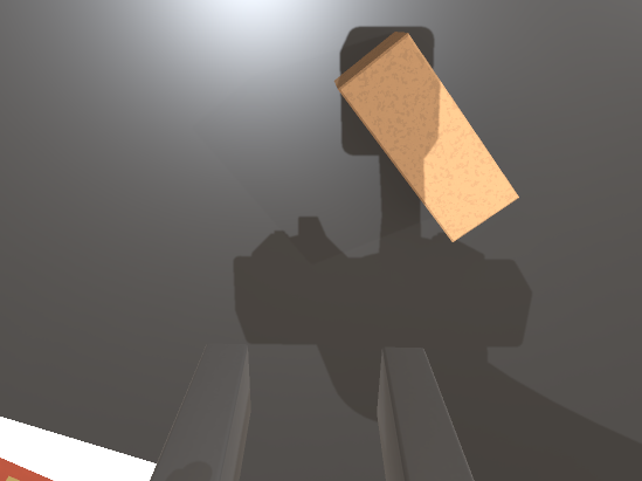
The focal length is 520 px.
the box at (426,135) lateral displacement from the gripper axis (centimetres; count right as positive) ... 4.0
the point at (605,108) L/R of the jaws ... right
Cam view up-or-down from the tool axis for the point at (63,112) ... up
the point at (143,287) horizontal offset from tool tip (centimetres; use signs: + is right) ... -8.4
